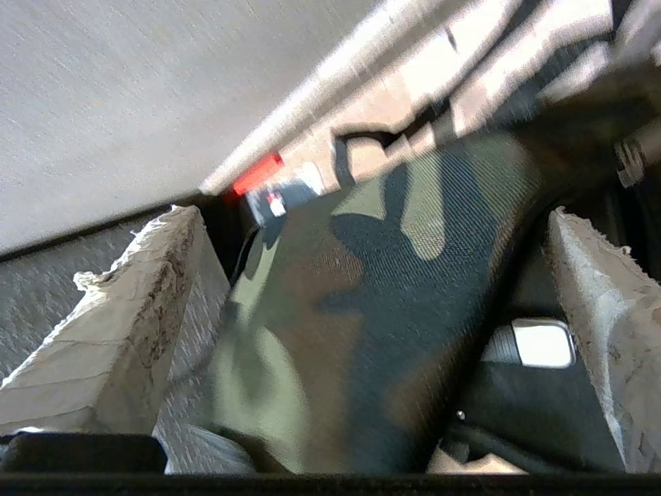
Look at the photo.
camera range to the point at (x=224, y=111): 43.6 cm
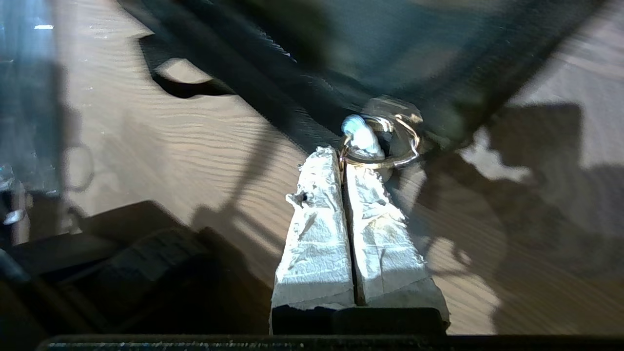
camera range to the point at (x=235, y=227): 39.6 cm
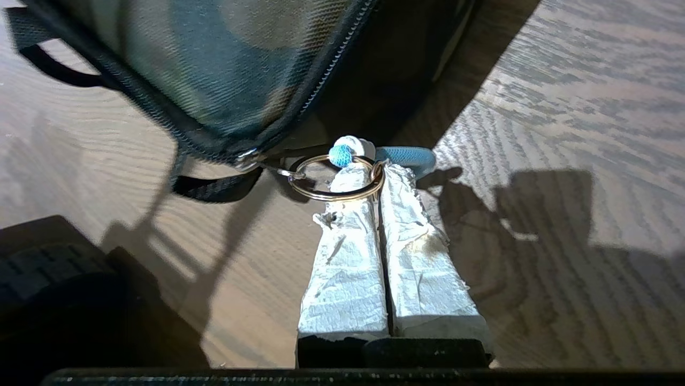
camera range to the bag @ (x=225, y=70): 14.2 cm
